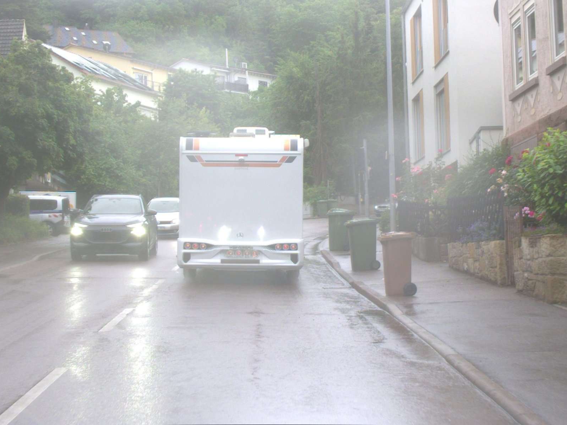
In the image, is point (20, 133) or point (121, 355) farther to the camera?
point (20, 133)

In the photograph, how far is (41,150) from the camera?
3436 centimetres

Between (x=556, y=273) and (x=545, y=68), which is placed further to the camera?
(x=545, y=68)

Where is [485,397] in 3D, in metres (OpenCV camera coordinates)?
(1.58, 1.44, 9.54)

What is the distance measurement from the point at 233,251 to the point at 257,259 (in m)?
0.44

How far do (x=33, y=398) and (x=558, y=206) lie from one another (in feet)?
28.5

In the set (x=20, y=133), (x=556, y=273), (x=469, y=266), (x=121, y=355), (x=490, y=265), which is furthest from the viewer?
(x=20, y=133)

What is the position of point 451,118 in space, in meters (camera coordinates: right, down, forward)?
(5.44, -3.02, 39.49)

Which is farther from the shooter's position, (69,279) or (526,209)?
(69,279)

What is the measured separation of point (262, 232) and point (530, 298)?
5.76 metres

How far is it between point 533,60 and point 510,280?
7.95 metres

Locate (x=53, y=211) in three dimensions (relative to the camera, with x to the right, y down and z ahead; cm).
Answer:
(-987, -3, 5192)

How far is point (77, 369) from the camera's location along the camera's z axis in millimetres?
10902

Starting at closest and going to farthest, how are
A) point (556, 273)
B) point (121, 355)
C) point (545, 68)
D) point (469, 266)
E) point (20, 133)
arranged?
point (121, 355) → point (556, 273) → point (469, 266) → point (545, 68) → point (20, 133)

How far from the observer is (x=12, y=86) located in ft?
117

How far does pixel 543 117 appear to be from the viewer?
24431mm

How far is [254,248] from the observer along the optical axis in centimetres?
2093

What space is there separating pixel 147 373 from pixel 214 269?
1020 centimetres

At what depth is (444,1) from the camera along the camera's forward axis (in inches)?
1528

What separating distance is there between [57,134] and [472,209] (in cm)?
1624

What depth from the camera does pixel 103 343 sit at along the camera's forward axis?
507 inches

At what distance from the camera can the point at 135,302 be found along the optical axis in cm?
1815

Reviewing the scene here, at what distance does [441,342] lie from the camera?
12.4 metres
